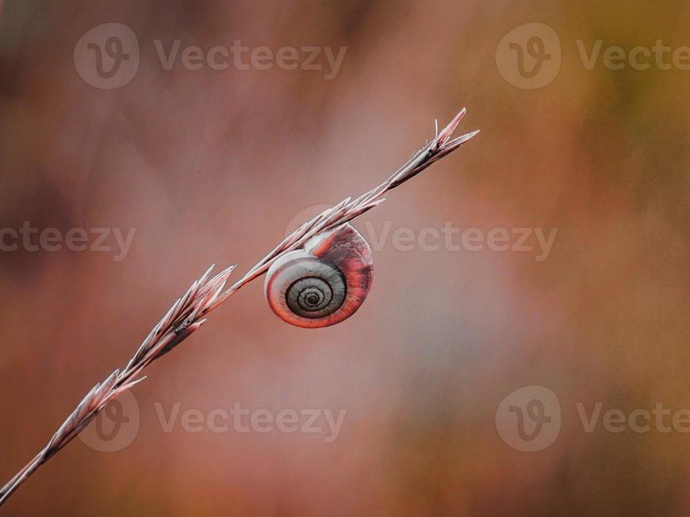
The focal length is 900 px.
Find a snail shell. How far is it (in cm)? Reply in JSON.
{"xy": [321, 279], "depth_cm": 10.1}
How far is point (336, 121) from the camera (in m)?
0.139
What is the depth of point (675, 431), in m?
0.139
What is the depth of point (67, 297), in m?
0.136
